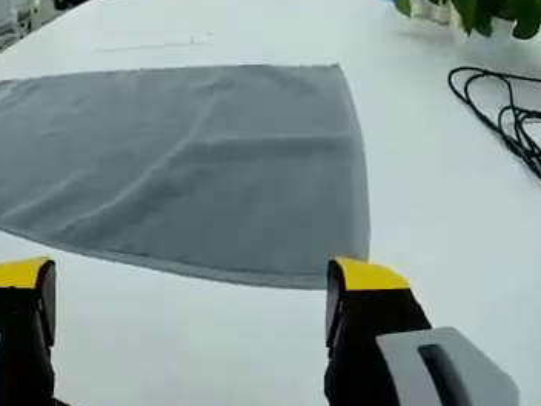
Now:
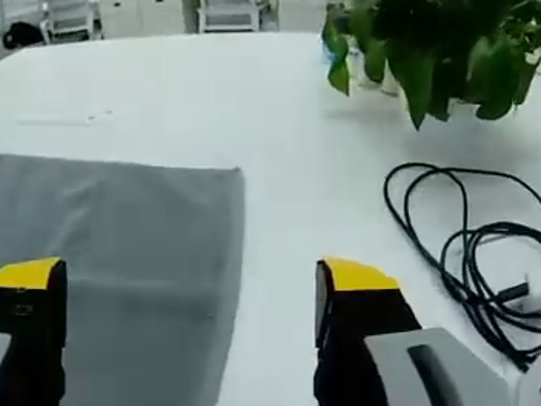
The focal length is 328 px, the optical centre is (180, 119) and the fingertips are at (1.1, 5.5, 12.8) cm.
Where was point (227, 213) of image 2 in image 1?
[338, 93]
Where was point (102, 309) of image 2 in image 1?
[257, 158]
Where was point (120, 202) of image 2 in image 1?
[250, 89]
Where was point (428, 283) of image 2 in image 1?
[491, 139]
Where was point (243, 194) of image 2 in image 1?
[346, 81]
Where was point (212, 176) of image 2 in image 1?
[317, 70]
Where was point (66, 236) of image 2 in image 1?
[206, 116]
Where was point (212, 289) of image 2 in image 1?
[345, 135]
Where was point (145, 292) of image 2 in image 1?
[291, 142]
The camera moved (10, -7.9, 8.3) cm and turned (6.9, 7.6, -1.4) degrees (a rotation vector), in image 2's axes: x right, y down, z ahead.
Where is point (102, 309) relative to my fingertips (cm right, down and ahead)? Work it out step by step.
In image 1: (257, 158)
Lens distortion: too large to triangulate
Estimated depth ≈ 23.2 cm
Right of the camera ≈ -6.5 cm
Down from the camera ≈ 15.8 cm
Offset = (right, down, depth) - fingertips = (-6.5, 15.8, 23.2) - (1.1, 5.5, 12.8) = (-7.6, 10.3, 10.4) cm
Between the fingers? no
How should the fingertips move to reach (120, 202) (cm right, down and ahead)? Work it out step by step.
In image 1: (250, 89)
Lens distortion: small
Corrected for the turn = (250, 89) rotated by (-6.9, -7.6, 1.4) degrees = (206, 130)
Shift in x = 206 - 120 = 86 px
Pixels from centre = 206 - 180 = 26 px
Depth = (focal length × move right - pixels from centre × move ahead) / shift = (328 × 10 - 26 × 8.3) / 86 = (3280 - 215.8) / 86 = 3064.2 / 86 = 35.6 cm
Right of the camera ≈ -6.7 cm
Down from the camera ≈ 9.3 cm
Offset = (right, down, depth) - fingertips = (-6.7, 9.3, 35.6) - (1.1, 5.5, 12.8) = (-7.8, 3.8, 22.8) cm
Between the fingers? no
